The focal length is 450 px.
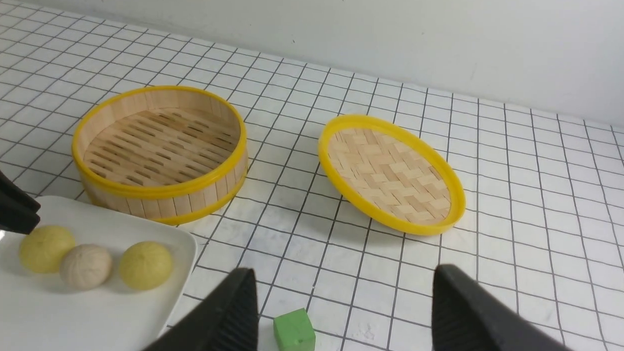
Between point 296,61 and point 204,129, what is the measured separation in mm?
294

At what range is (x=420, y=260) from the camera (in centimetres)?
57.5

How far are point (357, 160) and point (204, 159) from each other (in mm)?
218

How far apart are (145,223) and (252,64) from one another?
0.431m

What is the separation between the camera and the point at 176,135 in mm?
684

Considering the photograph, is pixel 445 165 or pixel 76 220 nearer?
pixel 76 220

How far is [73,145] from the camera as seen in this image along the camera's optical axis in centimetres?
59.7

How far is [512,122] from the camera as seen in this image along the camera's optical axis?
0.803 metres

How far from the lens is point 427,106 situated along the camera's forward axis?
82.1cm

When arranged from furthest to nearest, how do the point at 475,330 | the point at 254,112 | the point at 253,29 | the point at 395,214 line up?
1. the point at 253,29
2. the point at 254,112
3. the point at 395,214
4. the point at 475,330

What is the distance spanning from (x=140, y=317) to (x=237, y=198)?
0.202m

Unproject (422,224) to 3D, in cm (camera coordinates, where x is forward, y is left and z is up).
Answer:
(57.5, -14.1, -6.2)

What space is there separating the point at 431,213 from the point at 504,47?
361mm

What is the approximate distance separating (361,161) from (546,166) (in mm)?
314

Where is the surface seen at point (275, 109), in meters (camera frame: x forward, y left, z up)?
(0.788, 0.063, 0.113)

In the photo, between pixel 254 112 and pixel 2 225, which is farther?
pixel 254 112

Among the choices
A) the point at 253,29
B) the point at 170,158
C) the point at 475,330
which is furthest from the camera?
the point at 253,29

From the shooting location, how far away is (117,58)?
2.858ft

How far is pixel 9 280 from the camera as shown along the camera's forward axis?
0.517 m

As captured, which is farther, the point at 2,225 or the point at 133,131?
the point at 133,131

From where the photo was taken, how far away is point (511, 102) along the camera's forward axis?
2.755 feet

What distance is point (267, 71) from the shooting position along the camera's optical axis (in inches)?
34.35

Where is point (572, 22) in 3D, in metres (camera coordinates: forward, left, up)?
(0.719, -0.415, 0.245)
